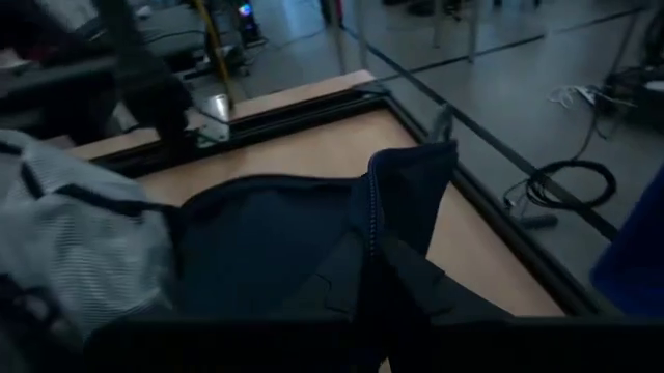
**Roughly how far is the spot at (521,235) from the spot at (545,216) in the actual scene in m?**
1.27 meters

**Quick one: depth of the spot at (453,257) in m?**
0.35 meters

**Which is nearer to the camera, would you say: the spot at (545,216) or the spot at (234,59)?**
the spot at (545,216)

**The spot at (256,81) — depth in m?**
2.94 meters

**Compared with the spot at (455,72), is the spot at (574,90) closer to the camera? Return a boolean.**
true

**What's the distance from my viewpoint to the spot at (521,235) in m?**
0.34 meters

